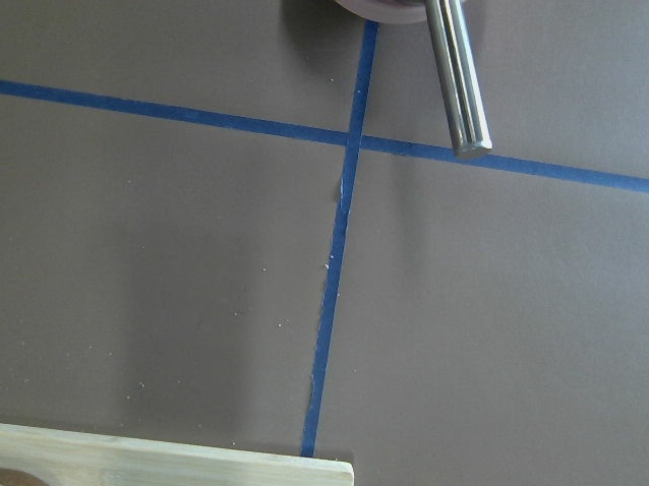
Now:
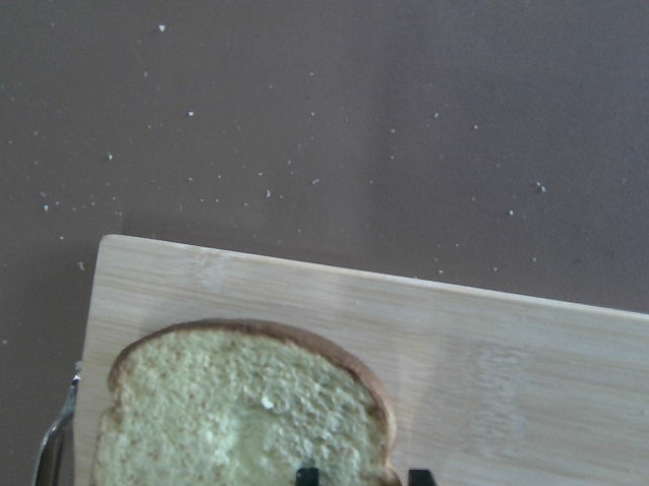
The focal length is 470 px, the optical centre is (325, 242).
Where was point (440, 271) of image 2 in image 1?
[94, 428]
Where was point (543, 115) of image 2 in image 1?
[142, 349]
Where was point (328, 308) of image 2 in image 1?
[27, 457]
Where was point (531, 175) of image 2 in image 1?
[137, 379]
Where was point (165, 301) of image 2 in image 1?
out of view
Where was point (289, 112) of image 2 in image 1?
[8, 341]
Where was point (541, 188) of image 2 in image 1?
[141, 385]
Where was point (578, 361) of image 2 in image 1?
[147, 474]
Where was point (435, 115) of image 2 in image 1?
[89, 347]
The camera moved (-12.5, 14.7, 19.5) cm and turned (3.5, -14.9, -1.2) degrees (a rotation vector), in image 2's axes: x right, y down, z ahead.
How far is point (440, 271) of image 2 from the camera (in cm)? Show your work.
Same point in image 1: (94, 428)
Lens distortion: small
Corrected for the turn = (94, 428) rotated by (-3.5, 14.9, 1.2) degrees = (224, 441)
Parallax in x = 224 - 440 = -216 px
Pixels from centre = 224 - 325 = -101 px
Depth = (focal length * move right - pixels from centre * move ahead) / parallax = (470 * (-12.5) - (-101) * 19.5) / (-216) = (-5875 - (-1969.5)) / (-216) = -3905.5 / (-216) = 18.1 cm
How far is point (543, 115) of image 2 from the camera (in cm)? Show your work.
Same point in image 1: (142, 349)
Lens distortion: small
Corrected for the turn = (142, 349) rotated by (-3.5, 14.9, 1.2) degrees = (269, 369)
Parallax in x = 269 - 543 = -274 px
Pixels from centre = 269 - 325 = -56 px
Depth = (focal length * move right - pixels from centre * move ahead) / parallax = (470 * (-12.5) - (-56) * 19.5) / (-274) = (-5875 - (-1092)) / (-274) = -4783 / (-274) = 17.5 cm
